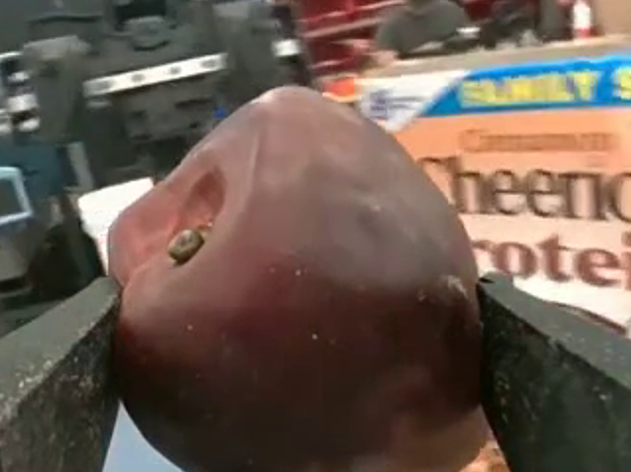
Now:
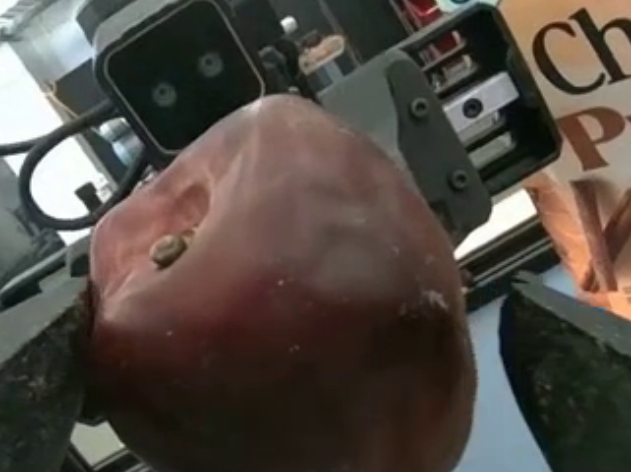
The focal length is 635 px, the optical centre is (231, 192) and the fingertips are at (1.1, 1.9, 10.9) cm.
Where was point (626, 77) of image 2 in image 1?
[467, 212]
